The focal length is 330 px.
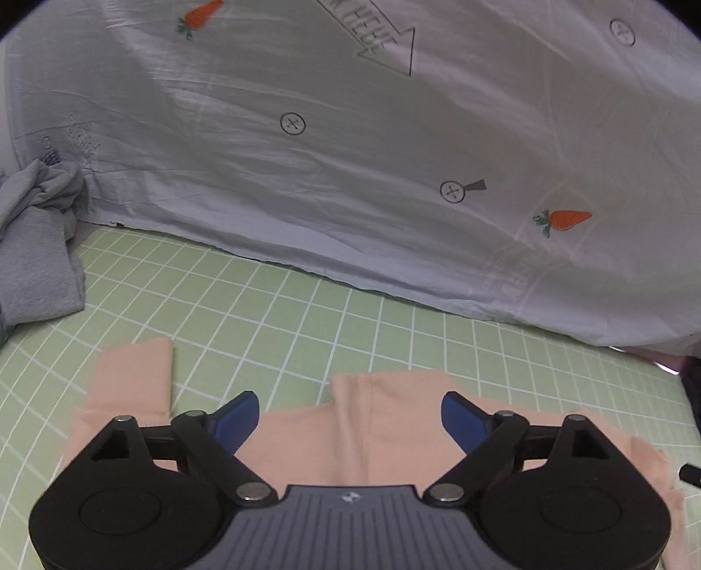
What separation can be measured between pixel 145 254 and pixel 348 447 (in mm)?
346

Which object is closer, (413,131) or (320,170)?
(413,131)

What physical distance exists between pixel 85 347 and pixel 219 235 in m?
0.219

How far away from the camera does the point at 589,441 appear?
0.242 feet

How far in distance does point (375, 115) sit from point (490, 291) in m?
0.254

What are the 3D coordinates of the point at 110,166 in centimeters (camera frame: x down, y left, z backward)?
(-24.4, 38.2, -37.8)

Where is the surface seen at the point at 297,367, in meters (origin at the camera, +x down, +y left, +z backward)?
(0.043, 0.047, -0.293)

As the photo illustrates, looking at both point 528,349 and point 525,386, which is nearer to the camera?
point 525,386

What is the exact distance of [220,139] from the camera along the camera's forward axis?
327 mm

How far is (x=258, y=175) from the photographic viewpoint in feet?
1.165

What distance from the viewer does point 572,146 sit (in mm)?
240

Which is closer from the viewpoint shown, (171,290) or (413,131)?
(413,131)

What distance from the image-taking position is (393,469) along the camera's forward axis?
0.239m

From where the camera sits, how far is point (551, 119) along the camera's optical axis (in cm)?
22.9

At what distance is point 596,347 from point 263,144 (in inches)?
21.34

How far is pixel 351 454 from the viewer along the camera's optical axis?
24.2 cm

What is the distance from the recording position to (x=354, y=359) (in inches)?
12.21

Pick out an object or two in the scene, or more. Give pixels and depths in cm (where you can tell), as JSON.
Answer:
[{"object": "crumpled grey garment", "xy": [34, 245]}, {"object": "peach-coloured garment", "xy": [350, 421], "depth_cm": 26.3}, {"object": "green grid mat", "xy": [306, 316], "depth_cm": 34.0}]
